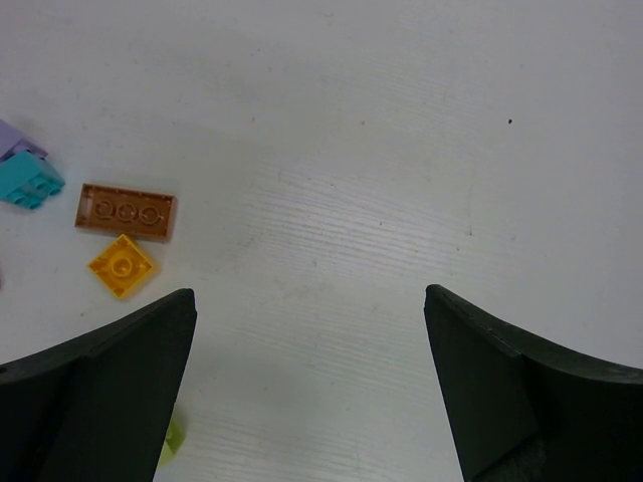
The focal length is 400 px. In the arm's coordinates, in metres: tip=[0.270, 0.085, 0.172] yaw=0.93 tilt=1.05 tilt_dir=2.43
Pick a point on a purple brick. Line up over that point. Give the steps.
Purple brick: at (14, 141)
Spot straight below the gripper: (294, 304)
Gap right in the picture ≈ -0.185 m
Gap up in the picture ≈ 0.106 m
Picture right, in the arm's axes = (cos(yaw), sin(yaw)) = (cos(0.93), sin(0.93)) = (0.598, 0.802)
Picture up, in the arm's axes = (-sin(yaw), cos(yaw)) = (-0.802, 0.598)
Move = gap right · picture right + gap up · picture up = -0.185 · (0.598, 0.802) + 0.106 · (-0.802, 0.598) = (-0.196, -0.085) m
Target = tip + move = (0.270, 0.085) + (-0.196, -0.085) = (0.074, 0.000) m
Length of the move = √((-0.196)² + (-0.085)²) = 0.214 m
Already lined up (within 0.02 m)? 0.214 ≥ 0.02, so no
